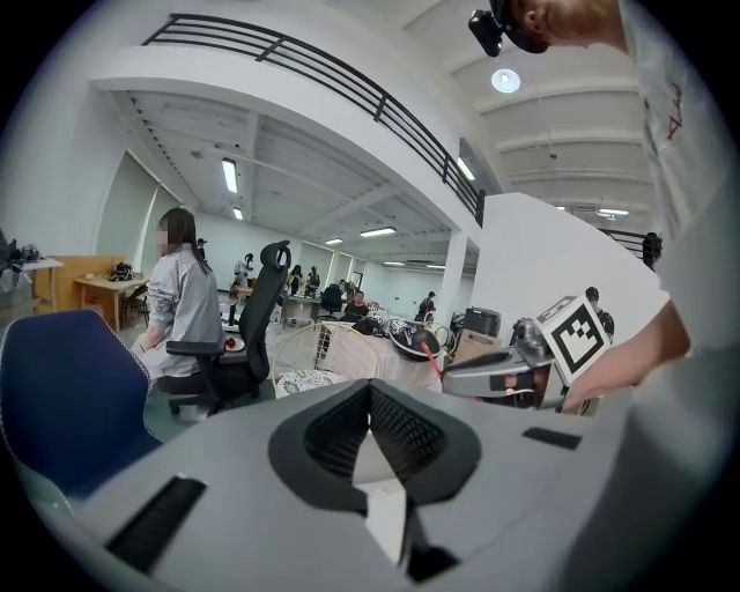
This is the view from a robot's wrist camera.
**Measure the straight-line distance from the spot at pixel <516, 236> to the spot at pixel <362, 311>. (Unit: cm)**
347 cm

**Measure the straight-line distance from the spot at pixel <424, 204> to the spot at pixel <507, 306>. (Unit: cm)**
245 cm

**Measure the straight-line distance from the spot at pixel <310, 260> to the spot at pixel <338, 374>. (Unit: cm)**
483 cm

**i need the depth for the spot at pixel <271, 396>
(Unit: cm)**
117 cm

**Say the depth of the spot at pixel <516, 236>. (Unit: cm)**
281 cm

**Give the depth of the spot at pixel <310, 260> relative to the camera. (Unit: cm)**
543 cm

